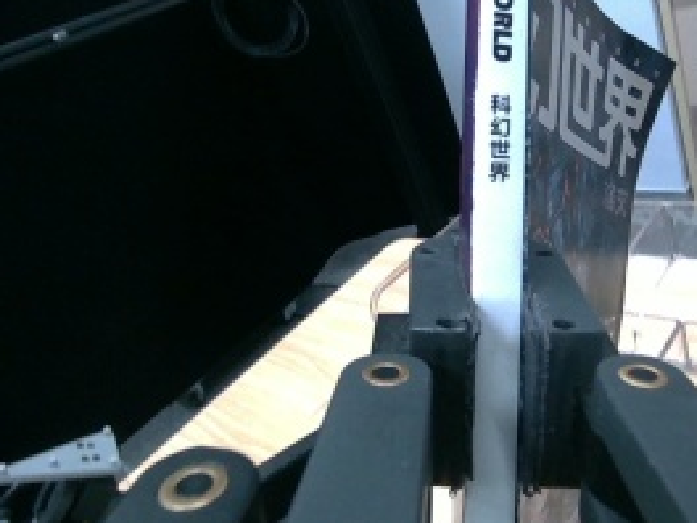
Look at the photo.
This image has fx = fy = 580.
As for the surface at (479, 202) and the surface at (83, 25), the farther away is the surface at (83, 25).
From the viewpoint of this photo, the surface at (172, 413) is 1.66 metres away.
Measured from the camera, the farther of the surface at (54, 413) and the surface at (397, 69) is the surface at (397, 69).
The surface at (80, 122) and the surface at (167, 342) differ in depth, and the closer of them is the surface at (80, 122).
